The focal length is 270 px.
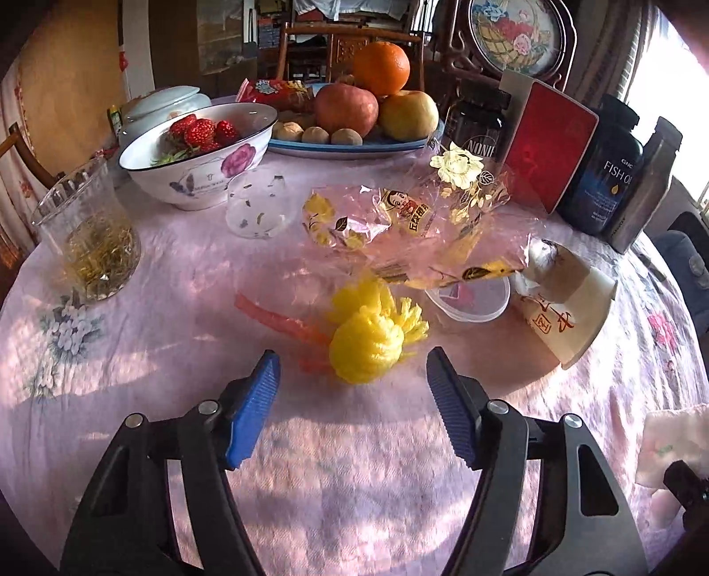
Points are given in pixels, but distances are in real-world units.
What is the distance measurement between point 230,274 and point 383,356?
111 millimetres

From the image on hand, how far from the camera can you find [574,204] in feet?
0.781

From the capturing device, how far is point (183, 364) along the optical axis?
121mm

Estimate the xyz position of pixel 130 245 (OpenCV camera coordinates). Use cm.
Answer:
(-16.1, -2.7, 14.5)

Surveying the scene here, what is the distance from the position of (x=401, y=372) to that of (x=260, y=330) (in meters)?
0.079

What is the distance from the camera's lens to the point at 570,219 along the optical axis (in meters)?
0.251

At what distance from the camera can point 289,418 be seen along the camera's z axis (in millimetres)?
114

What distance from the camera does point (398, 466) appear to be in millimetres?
104

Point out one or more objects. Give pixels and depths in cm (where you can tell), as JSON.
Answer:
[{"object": "tipped paper cup", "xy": [572, 310], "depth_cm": 11.9}, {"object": "clear plastic lid", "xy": [468, 299]}, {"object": "red box", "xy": [550, 146], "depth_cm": 19.8}, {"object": "crumpled clear wrapper", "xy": [412, 231]}, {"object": "strawberry bowl", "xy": [200, 155], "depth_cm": 14.7}, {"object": "fruit plate", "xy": [356, 151], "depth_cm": 25.1}]

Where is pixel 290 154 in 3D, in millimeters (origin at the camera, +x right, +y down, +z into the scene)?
(-68, -137, 262)

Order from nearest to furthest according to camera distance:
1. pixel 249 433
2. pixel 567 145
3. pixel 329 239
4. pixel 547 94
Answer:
pixel 249 433
pixel 329 239
pixel 547 94
pixel 567 145

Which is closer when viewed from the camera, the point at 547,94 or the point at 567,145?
the point at 547,94

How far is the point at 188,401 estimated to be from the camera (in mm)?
110

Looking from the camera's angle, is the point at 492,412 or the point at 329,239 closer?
the point at 492,412

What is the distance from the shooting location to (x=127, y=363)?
0.114 meters

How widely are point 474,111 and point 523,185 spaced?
9.7 centimetres

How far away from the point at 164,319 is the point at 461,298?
176 mm

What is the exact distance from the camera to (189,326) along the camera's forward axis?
136mm
